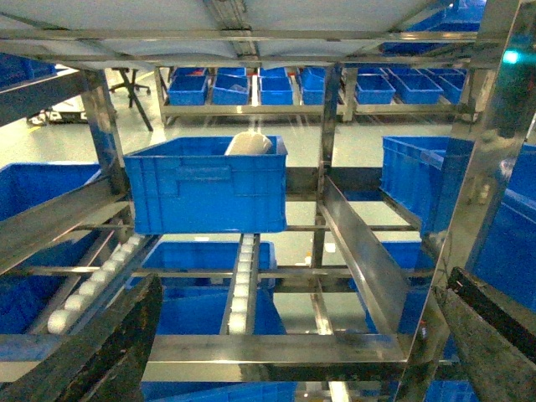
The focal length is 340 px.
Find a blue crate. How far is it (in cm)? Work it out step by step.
Location: (190, 188)
Endpoints: (132, 185), (285, 184)
Size in pixels = sqrt((285 - 132)**2 + (185 - 184)**2) = 153 px
True size ~ 30.0 cm
Depth = focal length * true size / size in pixels = 340 * 30.0 / 153 = 66.7 cm
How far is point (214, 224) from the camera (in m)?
0.687
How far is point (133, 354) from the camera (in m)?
0.081
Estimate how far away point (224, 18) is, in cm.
37.6
